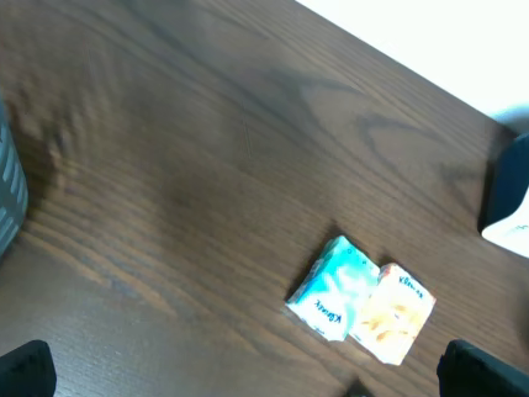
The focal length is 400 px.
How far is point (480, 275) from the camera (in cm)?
41.2
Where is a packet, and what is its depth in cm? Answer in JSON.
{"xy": [329, 297], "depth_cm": 32.9}
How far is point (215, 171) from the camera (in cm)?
36.4
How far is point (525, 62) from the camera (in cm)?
39.7
